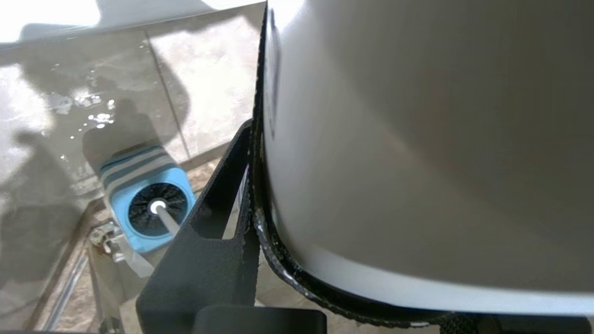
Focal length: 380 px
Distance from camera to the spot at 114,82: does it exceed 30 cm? Yes
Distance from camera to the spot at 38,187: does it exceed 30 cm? Yes
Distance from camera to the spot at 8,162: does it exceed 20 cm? Yes
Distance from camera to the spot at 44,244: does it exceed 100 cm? No
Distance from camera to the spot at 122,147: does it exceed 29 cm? Yes
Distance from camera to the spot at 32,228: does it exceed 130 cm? No
